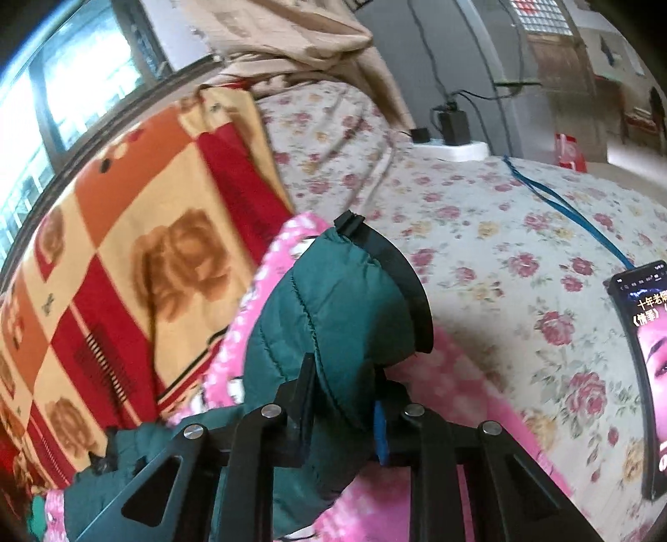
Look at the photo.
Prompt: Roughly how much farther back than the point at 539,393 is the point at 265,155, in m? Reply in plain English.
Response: The depth of the point at 265,155 exceeds that of the point at 539,393 by 0.222m.

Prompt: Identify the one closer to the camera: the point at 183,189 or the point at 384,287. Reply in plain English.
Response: Of the point at 384,287 and the point at 183,189, the one nearer the lens is the point at 384,287.

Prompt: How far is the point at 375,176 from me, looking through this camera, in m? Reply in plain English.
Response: The estimated depth of the point at 375,176 from the camera is 0.403m.

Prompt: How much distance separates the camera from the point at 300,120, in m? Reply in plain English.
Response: The camera sees the point at 300,120 at a depth of 0.360m.

